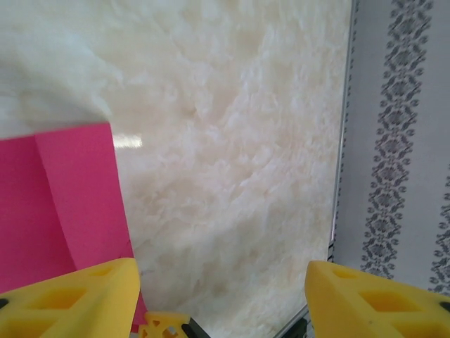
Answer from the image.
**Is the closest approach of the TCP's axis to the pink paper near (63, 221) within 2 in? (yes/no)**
No

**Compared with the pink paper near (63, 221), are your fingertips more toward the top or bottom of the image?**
The fingertips are closer to the bottom edge than the pink paper near (63, 221).

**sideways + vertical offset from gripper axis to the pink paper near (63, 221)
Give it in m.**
Move 0.110 m to the left and 0.043 m down.

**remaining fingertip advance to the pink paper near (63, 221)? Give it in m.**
The pink paper near (63, 221): 0.086 m.

